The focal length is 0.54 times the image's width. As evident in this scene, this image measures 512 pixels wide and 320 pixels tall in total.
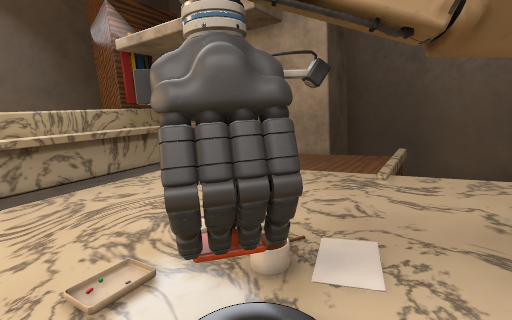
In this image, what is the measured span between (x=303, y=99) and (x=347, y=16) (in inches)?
79.20

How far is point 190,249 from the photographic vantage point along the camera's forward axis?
0.257 m

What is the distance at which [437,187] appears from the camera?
1064mm

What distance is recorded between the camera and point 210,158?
0.222 meters

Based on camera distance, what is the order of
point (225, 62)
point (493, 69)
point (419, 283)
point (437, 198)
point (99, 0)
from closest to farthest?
point (225, 62)
point (419, 283)
point (437, 198)
point (493, 69)
point (99, 0)

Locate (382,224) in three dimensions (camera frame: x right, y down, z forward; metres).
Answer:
(0.345, 0.176, 0.771)

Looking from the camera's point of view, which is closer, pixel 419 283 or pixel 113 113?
pixel 419 283

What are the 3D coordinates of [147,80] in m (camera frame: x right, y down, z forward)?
(-0.098, -0.072, 0.256)

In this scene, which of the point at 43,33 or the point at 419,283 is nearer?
the point at 419,283

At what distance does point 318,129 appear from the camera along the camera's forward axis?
7.153ft

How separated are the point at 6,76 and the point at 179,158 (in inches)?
137.92

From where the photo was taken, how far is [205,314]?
469 millimetres

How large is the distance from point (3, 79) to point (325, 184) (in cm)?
320.1

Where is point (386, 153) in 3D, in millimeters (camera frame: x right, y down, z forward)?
(1371, -68, 2968)

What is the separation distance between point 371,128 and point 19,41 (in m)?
3.659

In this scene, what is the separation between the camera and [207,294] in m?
0.521

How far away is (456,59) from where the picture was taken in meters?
2.517

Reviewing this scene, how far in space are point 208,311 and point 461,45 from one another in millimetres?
496

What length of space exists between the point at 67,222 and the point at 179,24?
1808 millimetres

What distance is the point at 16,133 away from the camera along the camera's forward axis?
7.056 ft

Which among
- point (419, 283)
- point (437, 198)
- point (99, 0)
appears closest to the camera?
point (419, 283)

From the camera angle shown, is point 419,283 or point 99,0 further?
point 99,0

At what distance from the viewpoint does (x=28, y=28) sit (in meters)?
2.837
